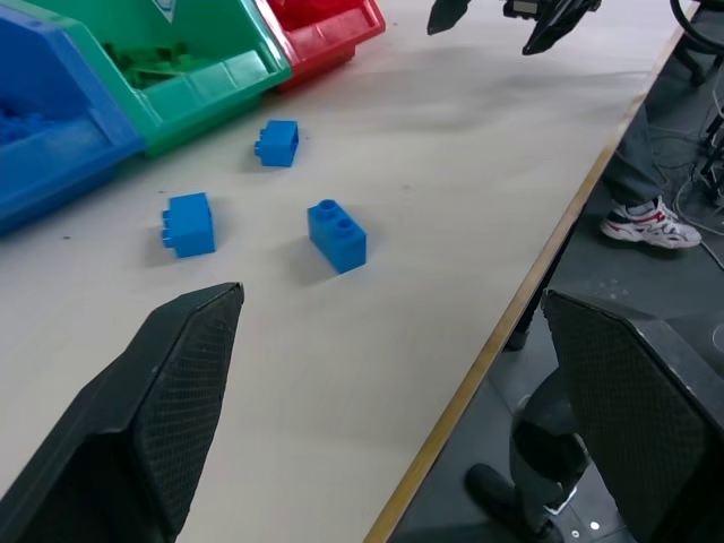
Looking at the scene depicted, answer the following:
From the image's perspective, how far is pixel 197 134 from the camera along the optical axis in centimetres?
29.5

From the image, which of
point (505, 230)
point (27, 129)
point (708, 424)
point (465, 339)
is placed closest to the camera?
point (708, 424)

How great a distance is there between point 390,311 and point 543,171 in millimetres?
144

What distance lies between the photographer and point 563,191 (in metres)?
0.252

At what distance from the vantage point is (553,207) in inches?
9.49

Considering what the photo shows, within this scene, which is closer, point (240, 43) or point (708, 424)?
point (708, 424)

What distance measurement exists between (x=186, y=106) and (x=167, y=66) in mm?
110

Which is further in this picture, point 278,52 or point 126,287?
point 278,52

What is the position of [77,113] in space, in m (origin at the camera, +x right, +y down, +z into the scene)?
(-0.161, -0.091, 0.251)

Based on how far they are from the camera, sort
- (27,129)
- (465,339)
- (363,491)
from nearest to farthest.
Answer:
(363,491) < (465,339) < (27,129)

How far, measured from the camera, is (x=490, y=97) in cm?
32.8

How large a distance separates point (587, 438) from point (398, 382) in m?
0.087

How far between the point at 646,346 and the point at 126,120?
0.253 meters

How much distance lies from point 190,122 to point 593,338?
0.825ft

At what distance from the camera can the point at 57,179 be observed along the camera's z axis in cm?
21.2

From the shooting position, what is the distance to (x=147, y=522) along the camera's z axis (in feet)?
0.204

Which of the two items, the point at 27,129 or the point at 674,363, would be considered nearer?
the point at 674,363

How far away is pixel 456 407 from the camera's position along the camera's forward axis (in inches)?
6.27

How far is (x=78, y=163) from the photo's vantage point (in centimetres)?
21.7

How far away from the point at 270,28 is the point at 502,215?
0.698 ft

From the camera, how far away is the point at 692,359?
2.63 inches

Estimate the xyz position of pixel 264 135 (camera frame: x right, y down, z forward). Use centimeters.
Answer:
(-5.9, -8.5, 27.2)

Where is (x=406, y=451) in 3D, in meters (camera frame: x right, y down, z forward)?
(0.015, 0.059, 0.147)
